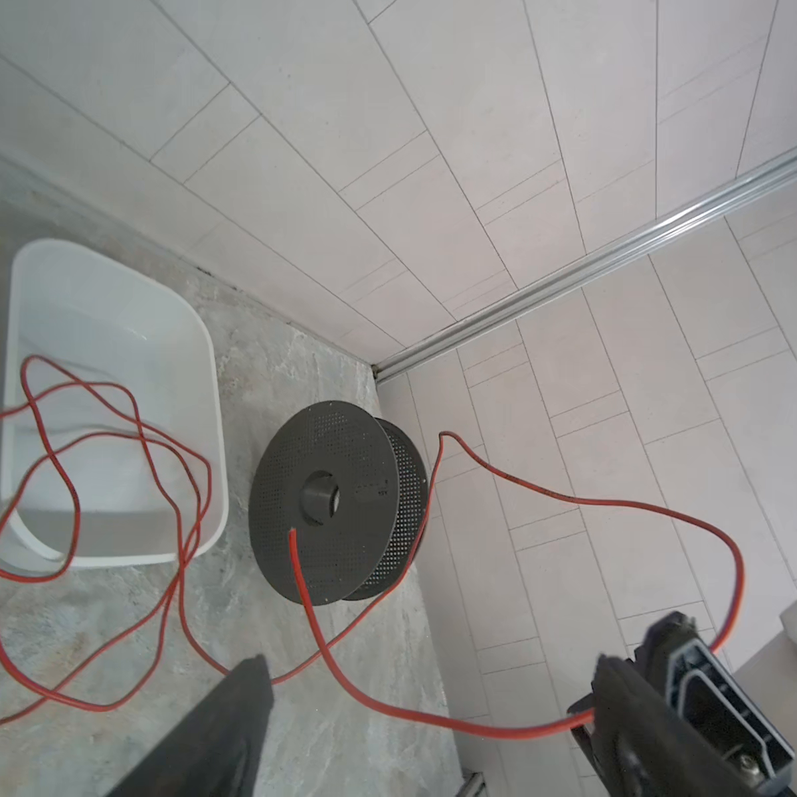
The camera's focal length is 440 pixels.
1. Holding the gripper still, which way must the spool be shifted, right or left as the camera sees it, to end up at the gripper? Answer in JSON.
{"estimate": "right"}
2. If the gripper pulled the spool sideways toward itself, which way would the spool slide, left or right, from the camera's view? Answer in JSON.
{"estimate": "right"}
